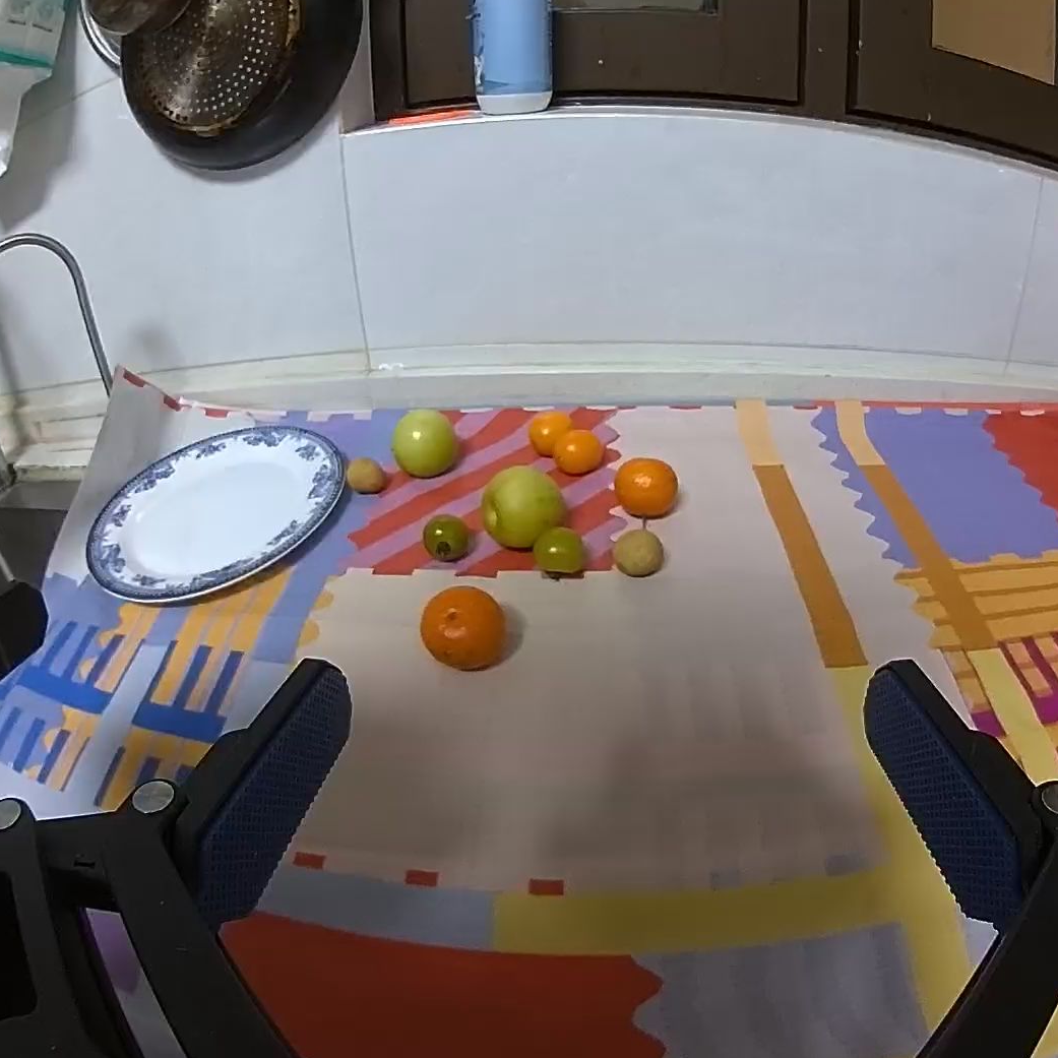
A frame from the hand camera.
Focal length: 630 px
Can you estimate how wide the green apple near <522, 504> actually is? 4.9 cm
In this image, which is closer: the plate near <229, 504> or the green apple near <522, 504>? the green apple
